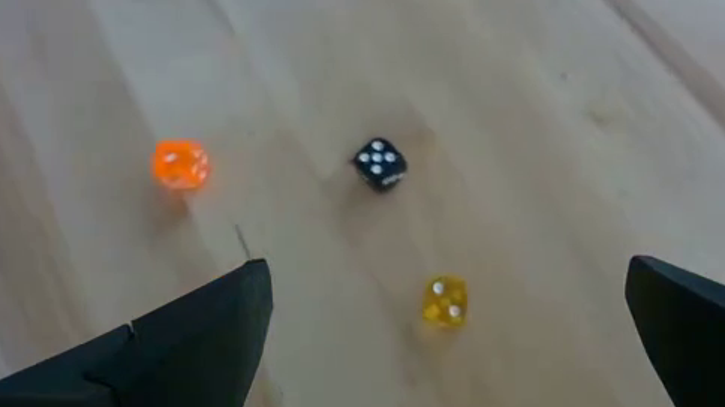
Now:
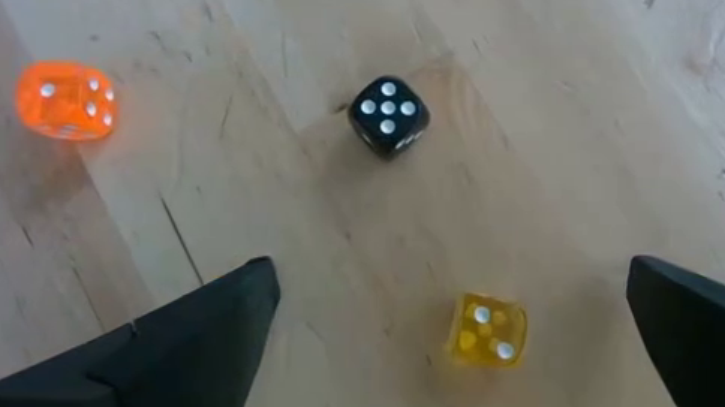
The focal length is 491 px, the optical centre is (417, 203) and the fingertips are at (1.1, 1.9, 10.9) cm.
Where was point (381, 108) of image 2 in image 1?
[372, 158]
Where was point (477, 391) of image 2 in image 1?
[442, 346]
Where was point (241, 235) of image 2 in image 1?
[285, 248]
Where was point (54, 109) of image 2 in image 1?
[172, 170]
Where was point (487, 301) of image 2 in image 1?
[442, 279]
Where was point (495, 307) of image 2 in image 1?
[447, 282]
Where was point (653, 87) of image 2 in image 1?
[567, 135]
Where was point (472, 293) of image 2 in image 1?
[436, 277]
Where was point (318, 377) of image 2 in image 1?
[332, 341]
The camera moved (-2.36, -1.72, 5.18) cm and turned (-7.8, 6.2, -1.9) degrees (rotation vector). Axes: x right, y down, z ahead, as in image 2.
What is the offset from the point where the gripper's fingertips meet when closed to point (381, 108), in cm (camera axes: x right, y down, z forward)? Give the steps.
In image 1: (372, 158)
Lens distortion: small
Corrected for the turn = (372, 158) rotated by (7.8, -6.2, 1.9) degrees = (319, 86)
Shift in x = 319 - 381 = -62 px
Pixels from centre = 319 - 417 = -98 px
Depth = (focal length * move right - pixels from centre * move ahead) / shift = (491 * (-2.36) - (-98) * 5.18) / (-62) = (-1158.76 - (-507.64)) / (-62) = -651.12 / (-62) = 10.5 cm
Right of the camera = (x - centre x) * depth / focal length = (381 - 417) * 10.5 / 491 = -0.8 cm
Down from the camera = (y - centre y) * depth / focal length = (108 - 203) * 10.5 / 491 = -2.0 cm
From the fingertips = (right, down, depth) - fingertips = (-0.8, -2.0, 10.5) - (1.1, 1.9, 10.9) = (-1.9, -3.9, -0.4) cm
Between the fingers? no
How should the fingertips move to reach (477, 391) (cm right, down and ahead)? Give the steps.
In image 1: (442, 346)
Lens distortion: small
Corrected for the turn = (442, 346) rotated by (7.8, -6.2, 1.9) degrees = (385, 276)
Shift in y = 276 - 391 = -115 px
Pixels from centre = 276 - 203 = 73 px
Depth = (focal length * move down - pixels from centre * move ahead) / shift = (491 * (-1.72) - 73 * 5.18) / (-115) = (-844.52 - 378.14) / (-115) = -1222.66 / (-115) = 10.6 cm
Right of the camera = (x - centre x) * depth / focal length = (477 - 417) * 10.6 / 491 = 1.3 cm
Down from the camera = (y - centre y) * depth / focal length = (391 - 203) * 10.6 / 491 = 4.1 cm
From the fingertips = (right, down, depth) - fingertips = (1.3, 4.1, 10.6) - (1.1, 1.9, 10.9) = (0.2, 2.2, -0.3) cm
Between the fingers? no
